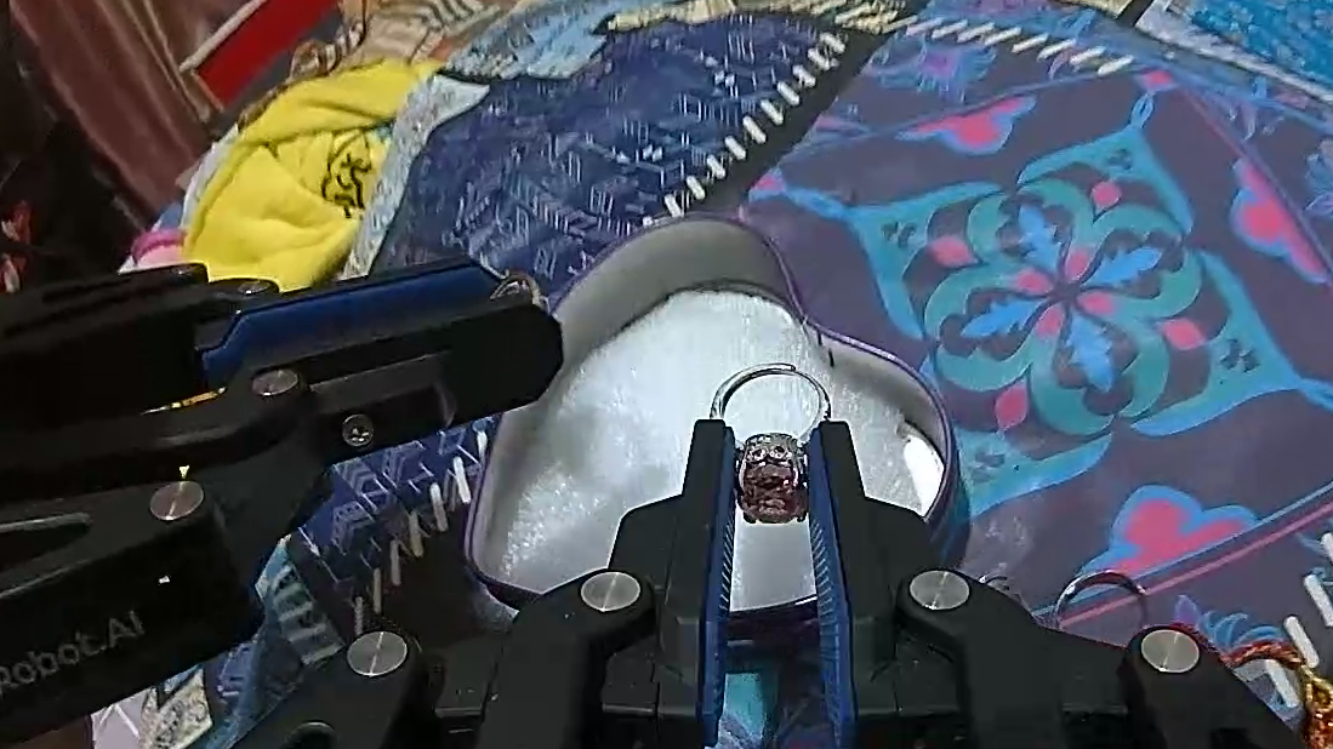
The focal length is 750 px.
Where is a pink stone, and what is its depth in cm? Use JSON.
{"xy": [774, 479], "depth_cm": 12.0}
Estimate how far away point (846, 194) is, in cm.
20.8
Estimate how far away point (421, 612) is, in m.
0.16
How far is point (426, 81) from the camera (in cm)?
40.7
